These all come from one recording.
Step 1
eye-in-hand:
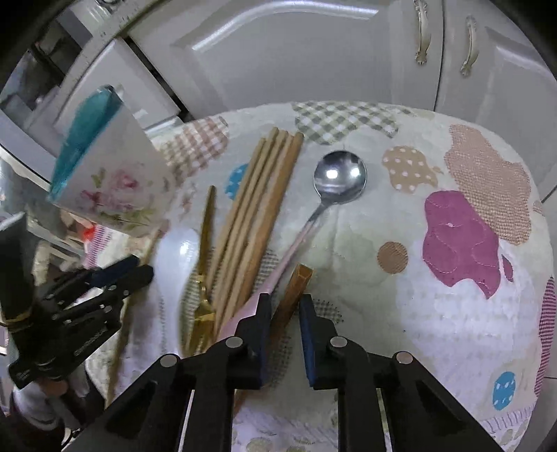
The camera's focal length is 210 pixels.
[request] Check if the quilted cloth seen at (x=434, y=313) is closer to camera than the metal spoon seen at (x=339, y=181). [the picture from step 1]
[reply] yes
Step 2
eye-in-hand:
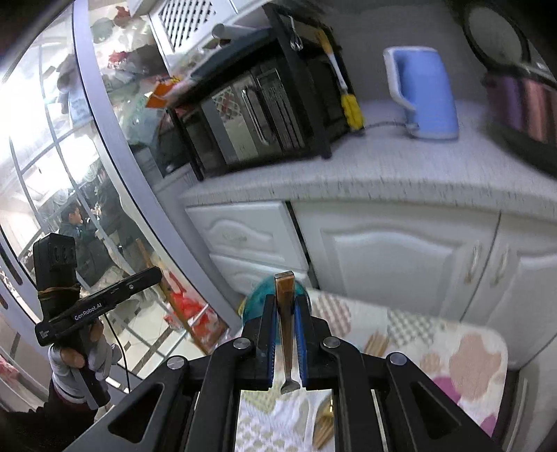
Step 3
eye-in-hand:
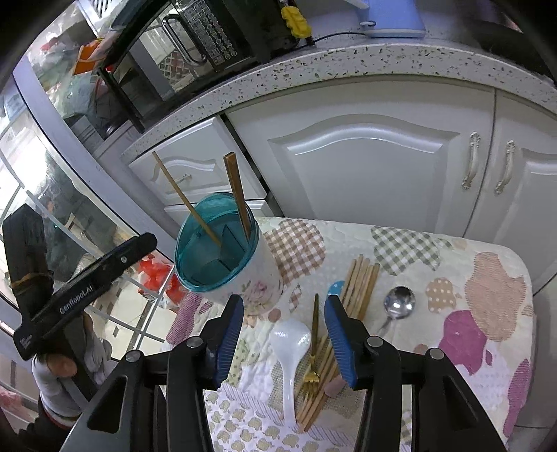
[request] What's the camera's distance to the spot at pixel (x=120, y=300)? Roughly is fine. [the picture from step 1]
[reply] Close to 5 inches.
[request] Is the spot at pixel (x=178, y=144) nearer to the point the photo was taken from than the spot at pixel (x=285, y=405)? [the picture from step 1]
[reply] no
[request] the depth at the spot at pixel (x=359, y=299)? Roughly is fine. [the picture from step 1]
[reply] Depth: 5 inches.
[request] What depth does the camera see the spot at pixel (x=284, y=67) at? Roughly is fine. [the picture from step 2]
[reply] It's about 13 inches away.
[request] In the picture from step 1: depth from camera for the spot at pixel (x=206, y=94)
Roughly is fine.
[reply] Maybe 11 inches.
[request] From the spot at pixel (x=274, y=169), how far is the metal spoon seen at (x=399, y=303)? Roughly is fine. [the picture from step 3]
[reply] Close to 13 inches.
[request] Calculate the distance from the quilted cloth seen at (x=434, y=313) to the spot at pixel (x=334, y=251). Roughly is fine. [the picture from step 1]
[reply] Close to 3 inches.
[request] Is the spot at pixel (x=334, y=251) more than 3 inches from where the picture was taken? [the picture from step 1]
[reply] yes
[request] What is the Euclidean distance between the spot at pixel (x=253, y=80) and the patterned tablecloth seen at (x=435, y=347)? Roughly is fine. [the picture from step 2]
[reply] Roughly 26 inches in a straight line.
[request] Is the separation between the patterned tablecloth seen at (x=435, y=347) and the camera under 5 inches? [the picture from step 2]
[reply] no
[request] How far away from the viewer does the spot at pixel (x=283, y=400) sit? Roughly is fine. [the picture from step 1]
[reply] I'd estimate 4 inches.
